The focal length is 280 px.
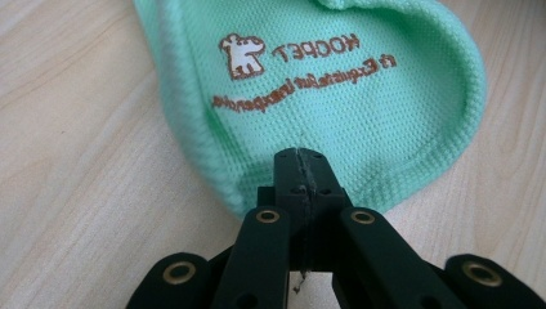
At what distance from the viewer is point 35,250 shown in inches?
3.72

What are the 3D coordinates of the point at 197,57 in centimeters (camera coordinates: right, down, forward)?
(-2.8, -3.6, 10.4)

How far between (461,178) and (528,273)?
45 mm

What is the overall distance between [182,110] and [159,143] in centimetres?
2.5

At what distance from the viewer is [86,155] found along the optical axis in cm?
10.7

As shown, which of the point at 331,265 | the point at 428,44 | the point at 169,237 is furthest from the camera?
the point at 428,44

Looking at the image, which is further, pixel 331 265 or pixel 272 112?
pixel 272 112

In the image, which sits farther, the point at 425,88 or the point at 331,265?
the point at 425,88

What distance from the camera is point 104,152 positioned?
0.354 feet

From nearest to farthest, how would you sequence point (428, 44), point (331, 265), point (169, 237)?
point (331, 265) < point (169, 237) < point (428, 44)

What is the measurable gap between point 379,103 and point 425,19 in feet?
0.139

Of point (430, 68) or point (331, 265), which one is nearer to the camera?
point (331, 265)

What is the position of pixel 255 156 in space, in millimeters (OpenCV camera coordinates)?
(-6, 1, 96)

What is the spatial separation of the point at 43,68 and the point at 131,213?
0.241 ft

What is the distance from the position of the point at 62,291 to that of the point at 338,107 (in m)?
0.116

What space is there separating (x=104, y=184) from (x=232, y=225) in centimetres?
5.2

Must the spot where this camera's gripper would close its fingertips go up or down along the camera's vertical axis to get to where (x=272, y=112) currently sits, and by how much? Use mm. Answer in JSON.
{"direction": "up", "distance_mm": 22}

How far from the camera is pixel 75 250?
0.096 m

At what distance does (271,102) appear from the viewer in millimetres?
103

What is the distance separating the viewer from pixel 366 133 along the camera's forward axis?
0.107 m

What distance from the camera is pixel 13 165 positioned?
0.335 ft

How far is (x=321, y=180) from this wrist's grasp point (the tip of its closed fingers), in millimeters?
32

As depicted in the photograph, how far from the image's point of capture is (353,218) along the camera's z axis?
0.227 ft

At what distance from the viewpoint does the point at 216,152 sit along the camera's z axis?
0.095 m

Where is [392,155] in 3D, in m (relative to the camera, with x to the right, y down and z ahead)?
(0.045, 0.000, 0.105)

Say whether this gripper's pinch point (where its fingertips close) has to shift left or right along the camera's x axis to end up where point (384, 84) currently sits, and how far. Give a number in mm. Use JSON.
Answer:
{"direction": "right", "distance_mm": 38}

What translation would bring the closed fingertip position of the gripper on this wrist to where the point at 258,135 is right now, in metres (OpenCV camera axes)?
(-0.015, -0.013, -0.014)
